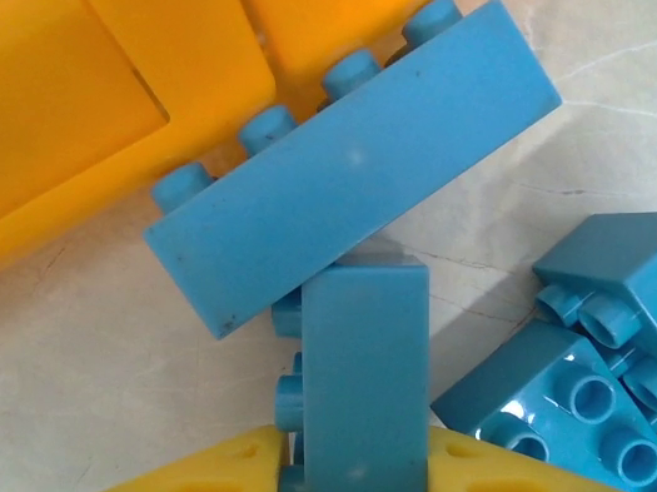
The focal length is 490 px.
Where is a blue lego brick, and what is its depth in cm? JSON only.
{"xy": [412, 124], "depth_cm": 7.2}
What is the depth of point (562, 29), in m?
0.106
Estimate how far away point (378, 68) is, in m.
0.074
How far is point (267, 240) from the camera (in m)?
0.070
